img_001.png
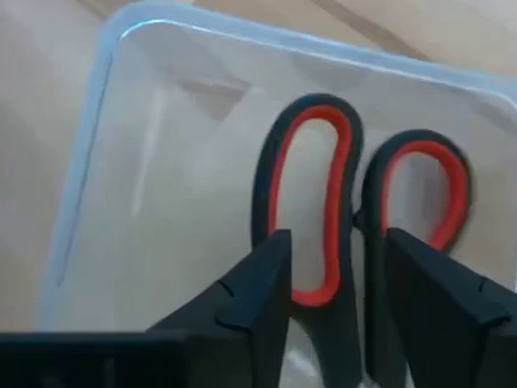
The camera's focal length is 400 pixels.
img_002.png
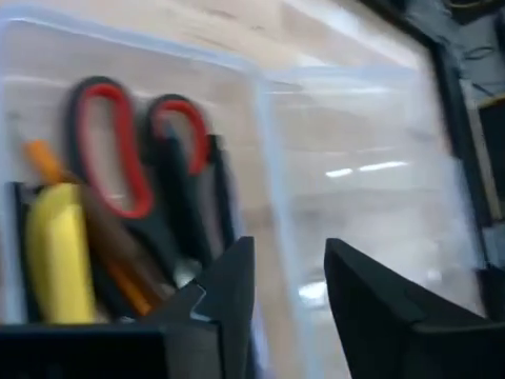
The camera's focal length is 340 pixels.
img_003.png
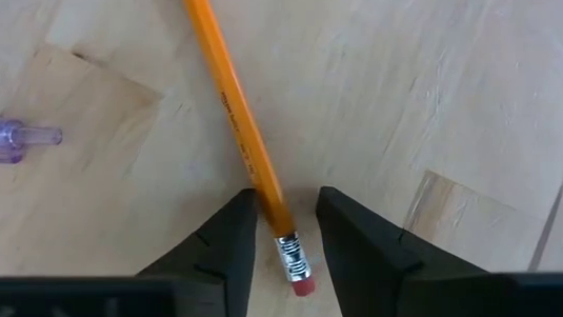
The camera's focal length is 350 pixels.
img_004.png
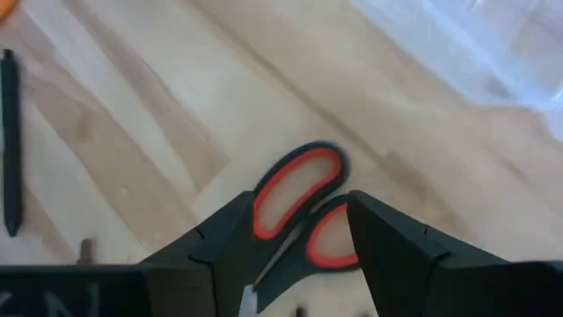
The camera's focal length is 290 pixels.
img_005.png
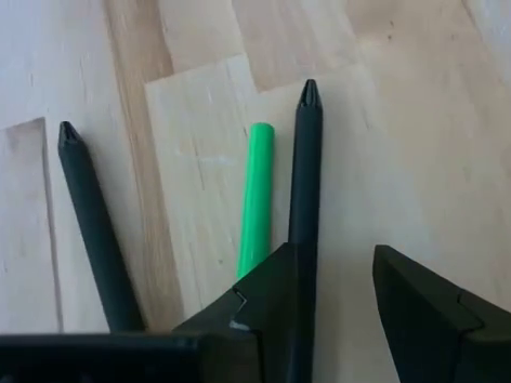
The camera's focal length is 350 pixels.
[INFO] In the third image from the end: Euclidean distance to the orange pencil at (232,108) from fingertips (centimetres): 3.7
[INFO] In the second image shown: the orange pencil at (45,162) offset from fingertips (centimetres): left 9.9 / up 1.9 / forward 4.0
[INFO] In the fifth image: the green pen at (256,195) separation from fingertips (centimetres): 3.2
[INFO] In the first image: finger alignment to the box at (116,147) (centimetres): left 10.2 / up 0.5
